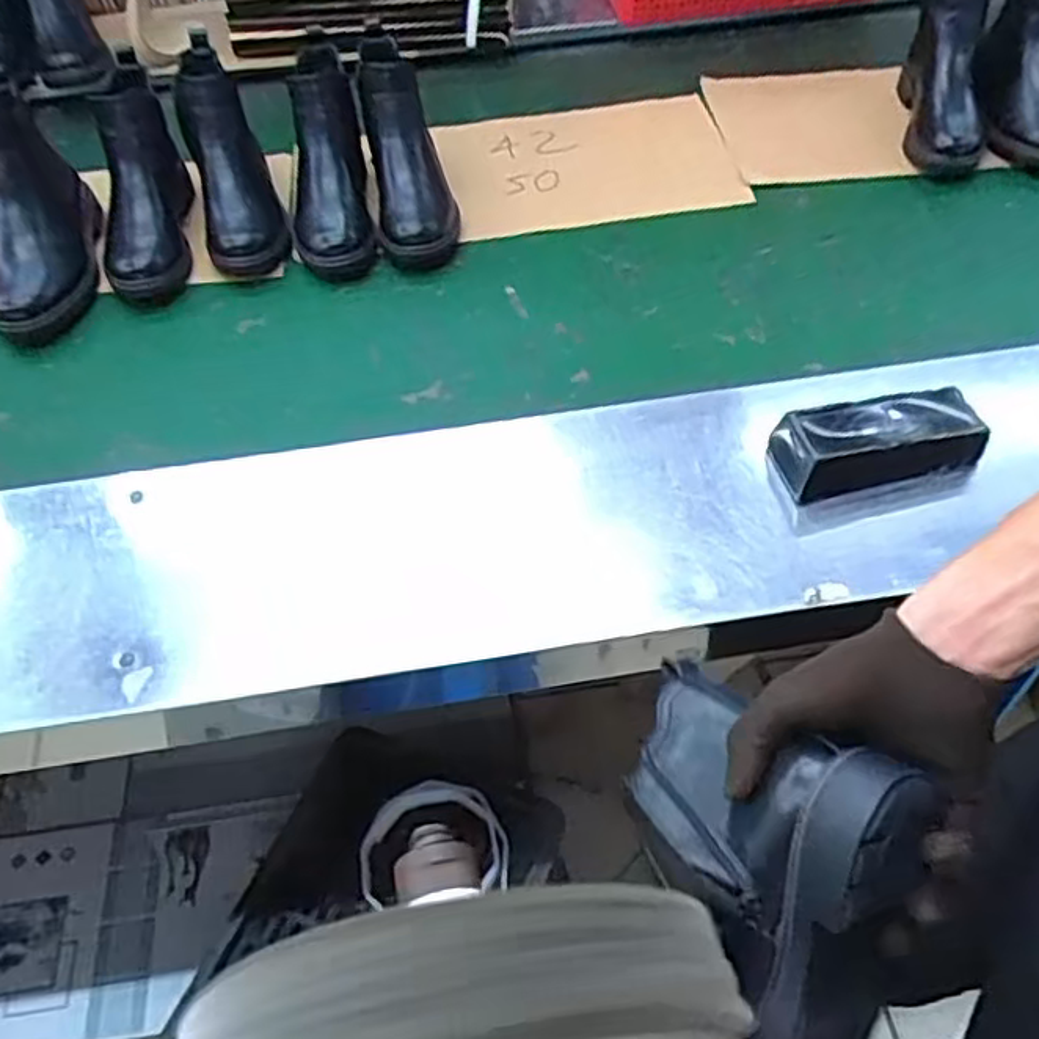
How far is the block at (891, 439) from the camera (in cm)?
72.6
